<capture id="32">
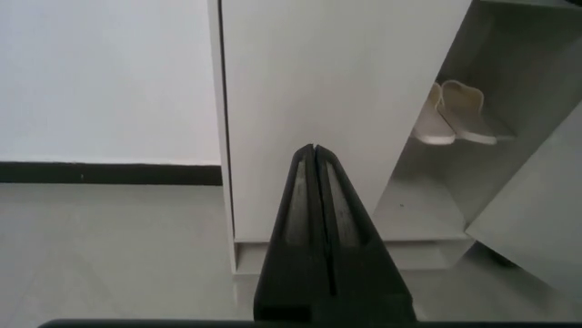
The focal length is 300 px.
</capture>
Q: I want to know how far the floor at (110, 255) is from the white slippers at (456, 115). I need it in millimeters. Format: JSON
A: {"estimate_mm": 781}
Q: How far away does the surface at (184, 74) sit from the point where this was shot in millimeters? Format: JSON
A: {"estimate_mm": 619}
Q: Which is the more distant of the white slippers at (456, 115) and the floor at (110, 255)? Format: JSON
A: {"estimate": "floor"}
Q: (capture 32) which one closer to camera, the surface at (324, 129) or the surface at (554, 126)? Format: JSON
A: {"estimate": "surface at (324, 129)"}
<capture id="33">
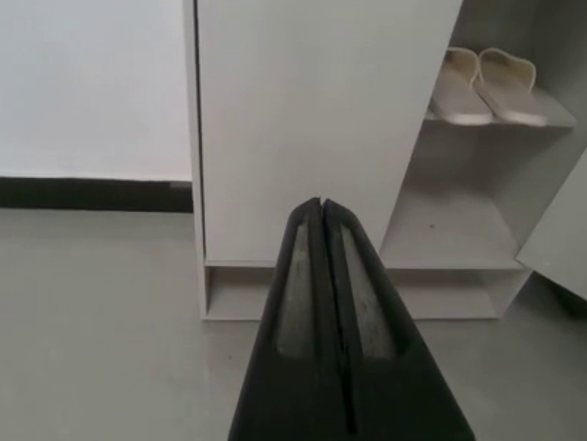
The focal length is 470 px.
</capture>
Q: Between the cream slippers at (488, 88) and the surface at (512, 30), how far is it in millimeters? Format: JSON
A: {"estimate_mm": 190}
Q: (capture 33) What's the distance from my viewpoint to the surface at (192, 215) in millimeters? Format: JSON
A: {"estimate_mm": 928}
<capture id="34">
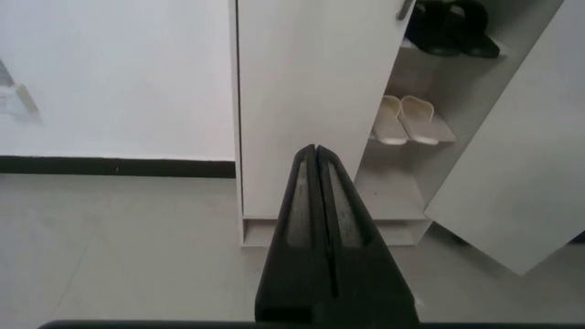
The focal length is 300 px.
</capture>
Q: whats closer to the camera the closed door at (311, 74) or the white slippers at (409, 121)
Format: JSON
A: {"estimate": "closed door"}
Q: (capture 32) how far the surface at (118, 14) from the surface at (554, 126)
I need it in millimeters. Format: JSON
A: {"estimate_mm": 757}
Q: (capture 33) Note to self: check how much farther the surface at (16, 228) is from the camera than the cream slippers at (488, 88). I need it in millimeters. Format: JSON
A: {"estimate_mm": 195}
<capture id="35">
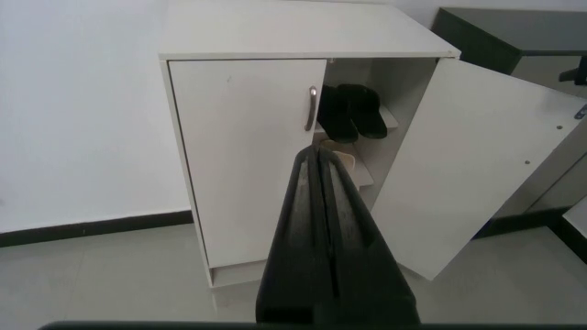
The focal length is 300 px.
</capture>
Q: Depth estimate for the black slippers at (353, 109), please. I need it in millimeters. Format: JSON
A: {"estimate_mm": 743}
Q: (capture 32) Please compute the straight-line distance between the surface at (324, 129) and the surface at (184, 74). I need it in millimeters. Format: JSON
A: {"estimate_mm": 381}
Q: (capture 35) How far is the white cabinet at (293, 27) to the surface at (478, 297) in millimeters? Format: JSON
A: {"estimate_mm": 1153}
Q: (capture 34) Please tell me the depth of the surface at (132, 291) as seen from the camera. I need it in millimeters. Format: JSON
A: {"estimate_mm": 740}
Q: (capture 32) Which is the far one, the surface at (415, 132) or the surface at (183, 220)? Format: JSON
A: {"estimate": "surface at (183, 220)"}
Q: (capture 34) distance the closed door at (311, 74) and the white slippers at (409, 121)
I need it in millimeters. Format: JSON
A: {"estimate_mm": 352}
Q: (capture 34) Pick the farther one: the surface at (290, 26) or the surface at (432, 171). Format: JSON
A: {"estimate": "surface at (432, 171)"}
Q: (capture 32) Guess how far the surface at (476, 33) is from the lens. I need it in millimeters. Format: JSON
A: {"estimate_mm": 606}
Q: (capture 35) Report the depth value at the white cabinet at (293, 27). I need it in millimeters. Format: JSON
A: {"estimate_mm": 552}
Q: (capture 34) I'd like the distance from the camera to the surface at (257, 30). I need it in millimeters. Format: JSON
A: {"estimate_mm": 423}
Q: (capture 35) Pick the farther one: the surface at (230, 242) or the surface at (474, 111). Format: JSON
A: {"estimate": "surface at (230, 242)"}
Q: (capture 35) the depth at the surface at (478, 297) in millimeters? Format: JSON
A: {"estimate_mm": 1102}
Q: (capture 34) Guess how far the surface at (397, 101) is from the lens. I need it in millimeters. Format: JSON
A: {"estimate_mm": 725}
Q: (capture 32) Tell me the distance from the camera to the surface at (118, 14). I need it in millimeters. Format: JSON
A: {"estimate_mm": 534}
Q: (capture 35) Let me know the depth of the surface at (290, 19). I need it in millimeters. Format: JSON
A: {"estimate_mm": 580}
